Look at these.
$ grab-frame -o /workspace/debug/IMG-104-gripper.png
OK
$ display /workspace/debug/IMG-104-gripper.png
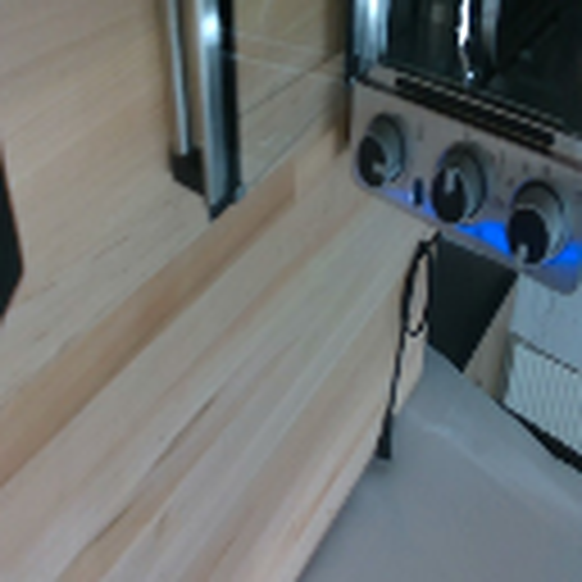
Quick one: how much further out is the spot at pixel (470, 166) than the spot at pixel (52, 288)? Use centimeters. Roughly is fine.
About 9 cm further away.
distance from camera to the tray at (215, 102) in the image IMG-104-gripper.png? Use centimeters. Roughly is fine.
31 cm or so.
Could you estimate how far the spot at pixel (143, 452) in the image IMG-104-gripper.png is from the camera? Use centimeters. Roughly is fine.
That's 40 cm.
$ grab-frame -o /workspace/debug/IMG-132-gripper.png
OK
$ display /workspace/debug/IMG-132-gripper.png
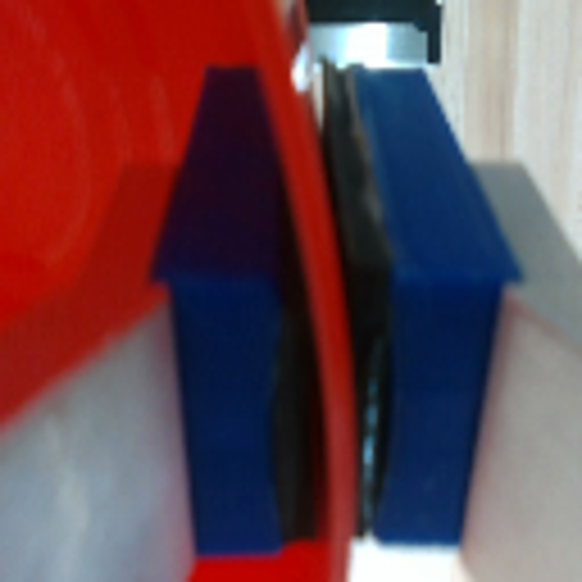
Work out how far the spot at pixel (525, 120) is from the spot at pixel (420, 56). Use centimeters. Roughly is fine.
About 10 cm apart.
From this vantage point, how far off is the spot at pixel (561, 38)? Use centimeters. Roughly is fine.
34 cm from the camera.
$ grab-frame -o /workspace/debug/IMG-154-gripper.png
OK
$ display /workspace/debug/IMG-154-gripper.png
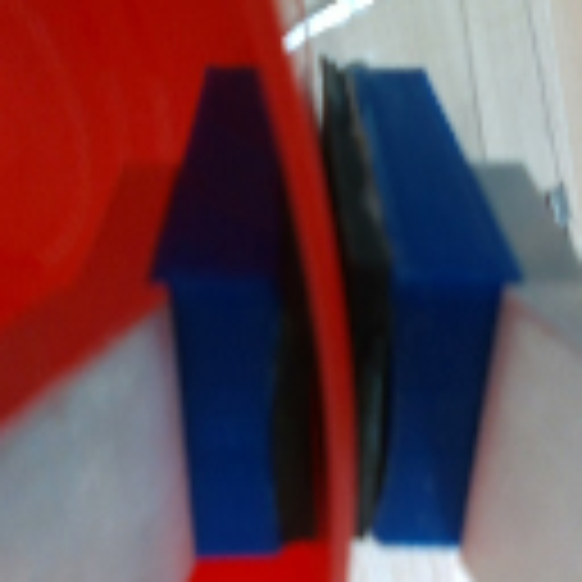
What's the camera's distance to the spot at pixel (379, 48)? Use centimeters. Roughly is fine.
It's about 24 cm away.
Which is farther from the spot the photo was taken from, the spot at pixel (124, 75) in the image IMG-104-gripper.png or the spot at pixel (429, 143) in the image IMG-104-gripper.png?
Looks like the spot at pixel (429, 143) in the image IMG-104-gripper.png.
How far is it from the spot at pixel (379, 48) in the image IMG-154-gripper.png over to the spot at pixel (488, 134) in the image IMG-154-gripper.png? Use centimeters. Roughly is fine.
approx 6 cm
